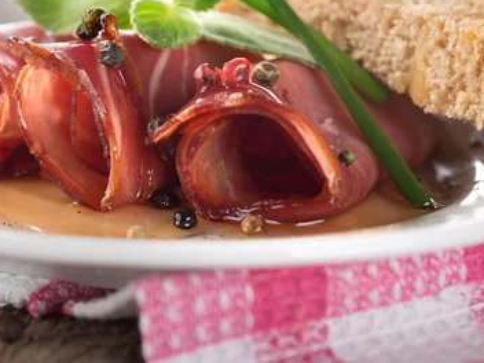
**Report the depth value at the green herb leaf at (316, 48).
Options: 23.5 in | 16.5 in | 11.6 in**
11.6 in

**What distance separates the mint leaf sprig at (156, 8) from the camera?
Options: 2.6 in | 25.1 in | 11.8 in | 5.5 in**
11.8 in

**how far between the green herb leaf at (316, 48) and the mint leaf sprig at (156, 8)
Options: 0.3 in | 1.4 in | 0.6 in | 2.9 in**
1.4 in

**What's the camera's distance to the surface at (0, 66)?
Options: 24.8 in | 6.1 in | 12.3 in**
12.3 in

**I'm checking: the rolled bacon slice at (281, 143) further than 6 in from the camera?
Options: Yes | No**
Yes

**what depth is the surface at (415, 62) at
Options: 29.2 in | 18.9 in | 45.0 in | 12.3 in**
12.3 in

